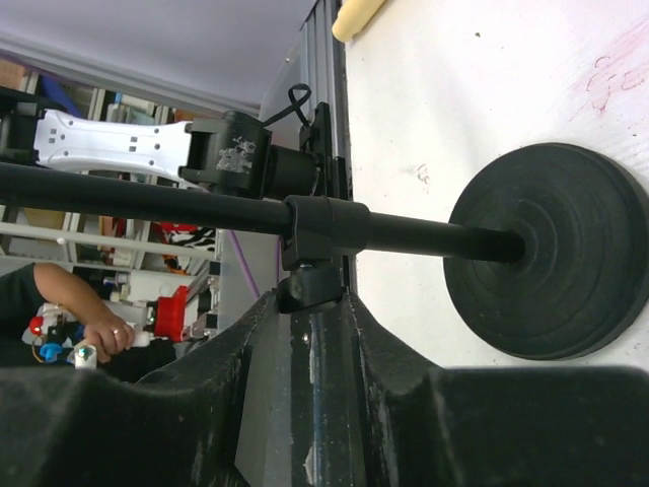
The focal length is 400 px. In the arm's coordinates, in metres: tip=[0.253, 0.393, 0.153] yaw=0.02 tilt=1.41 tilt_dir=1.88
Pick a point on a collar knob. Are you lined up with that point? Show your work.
Collar knob: pixel (313, 278)
Where the gripper would land if it went straight down: (522, 323)
Error right in the image: about 0.009 m (measured parallel to the ground, though from here the point appears left of the landing spot)
Error up in the image: about 0.005 m
Image right, in the arm's axes = (cos(yaw), sin(yaw)) = (cos(0.02), sin(0.02)) = (1.000, 0.020)
Image up, in the arm's axes = (-sin(yaw), cos(yaw)) = (-0.020, 1.000)
Move = error right * image right + error up * image up = 0.009 * (1.000, 0.020) + 0.005 * (-0.020, 1.000) = (0.009, 0.005) m
Target = tip + move = (0.253, 0.393) + (0.009, 0.005) = (0.262, 0.398) m
Distance to move = sqrt(0.009^2 + 0.005^2) = 0.010 m
Lined up (within 0.02 m)? 0.010 < 0.02, so yes
